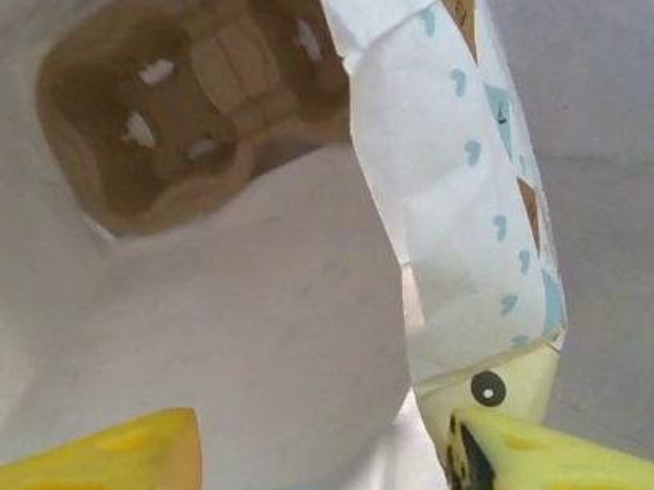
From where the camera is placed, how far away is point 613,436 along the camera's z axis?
32.8 cm

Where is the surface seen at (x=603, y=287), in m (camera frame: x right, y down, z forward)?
(0.156, 0.023, 0.359)

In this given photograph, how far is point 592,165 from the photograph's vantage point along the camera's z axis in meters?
0.390

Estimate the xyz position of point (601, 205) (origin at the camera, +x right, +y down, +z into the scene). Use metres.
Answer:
(0.165, -0.024, 0.379)

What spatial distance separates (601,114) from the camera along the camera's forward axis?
0.404 meters

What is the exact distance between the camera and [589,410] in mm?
334

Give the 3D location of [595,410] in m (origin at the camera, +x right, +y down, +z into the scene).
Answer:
(0.139, 0.085, 0.334)

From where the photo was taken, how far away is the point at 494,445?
7.9 centimetres

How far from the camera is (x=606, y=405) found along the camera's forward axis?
0.334 m

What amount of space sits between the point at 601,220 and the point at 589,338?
7.4cm

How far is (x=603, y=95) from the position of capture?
409 millimetres

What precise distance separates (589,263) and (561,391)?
0.251 feet

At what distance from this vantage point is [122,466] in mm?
73

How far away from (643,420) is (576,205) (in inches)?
4.91

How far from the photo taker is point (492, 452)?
0.077m

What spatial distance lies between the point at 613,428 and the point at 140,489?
316 mm
